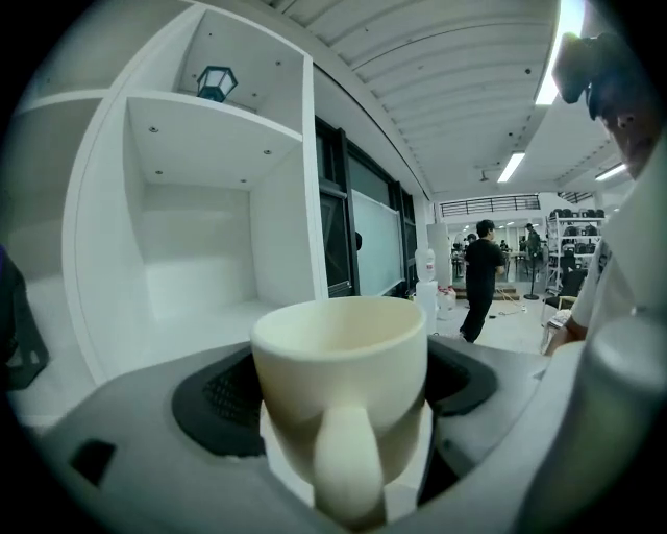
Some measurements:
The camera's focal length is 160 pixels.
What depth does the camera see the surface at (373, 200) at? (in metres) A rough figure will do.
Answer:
1.9
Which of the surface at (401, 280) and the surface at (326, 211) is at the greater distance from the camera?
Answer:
surface at (401, 280)
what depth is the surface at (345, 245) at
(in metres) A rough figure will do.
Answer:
1.3
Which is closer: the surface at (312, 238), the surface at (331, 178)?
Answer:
surface at (312, 238)
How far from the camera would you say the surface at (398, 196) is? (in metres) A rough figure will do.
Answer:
2.6
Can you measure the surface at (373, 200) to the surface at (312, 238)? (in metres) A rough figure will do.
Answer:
1.9
